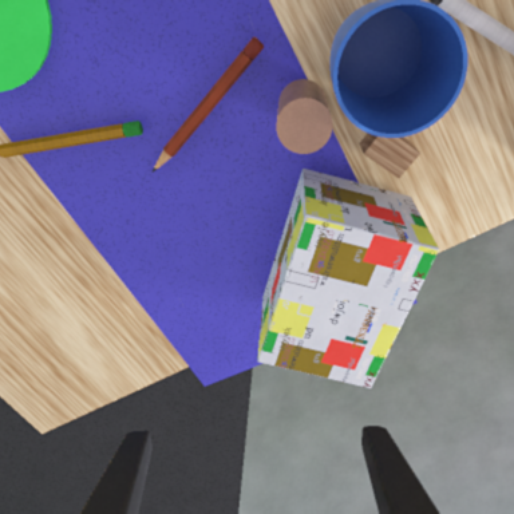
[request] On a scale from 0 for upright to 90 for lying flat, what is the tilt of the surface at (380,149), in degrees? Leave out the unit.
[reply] 89
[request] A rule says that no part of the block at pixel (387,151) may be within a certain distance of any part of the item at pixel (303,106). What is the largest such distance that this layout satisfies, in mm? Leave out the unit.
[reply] 32
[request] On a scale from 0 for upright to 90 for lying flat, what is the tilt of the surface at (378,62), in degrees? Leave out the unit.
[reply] 90
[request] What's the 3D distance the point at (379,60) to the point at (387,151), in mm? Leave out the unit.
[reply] 55
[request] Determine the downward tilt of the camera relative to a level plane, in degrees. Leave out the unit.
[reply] 61
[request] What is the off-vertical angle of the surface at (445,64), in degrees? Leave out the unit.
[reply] 2
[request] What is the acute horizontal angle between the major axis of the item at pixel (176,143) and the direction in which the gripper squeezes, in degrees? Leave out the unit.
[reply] 48
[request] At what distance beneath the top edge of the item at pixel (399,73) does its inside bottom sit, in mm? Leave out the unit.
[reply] 71
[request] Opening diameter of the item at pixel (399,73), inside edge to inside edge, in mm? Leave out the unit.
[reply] 60
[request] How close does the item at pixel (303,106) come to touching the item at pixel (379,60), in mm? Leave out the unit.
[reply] 7
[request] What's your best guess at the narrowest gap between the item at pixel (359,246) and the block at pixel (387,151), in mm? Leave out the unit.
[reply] 17
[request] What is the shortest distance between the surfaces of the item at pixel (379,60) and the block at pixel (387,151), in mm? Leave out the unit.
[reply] 12
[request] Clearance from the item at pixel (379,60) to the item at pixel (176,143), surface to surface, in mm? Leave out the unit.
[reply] 41
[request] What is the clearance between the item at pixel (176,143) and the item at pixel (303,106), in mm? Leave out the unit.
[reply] 26
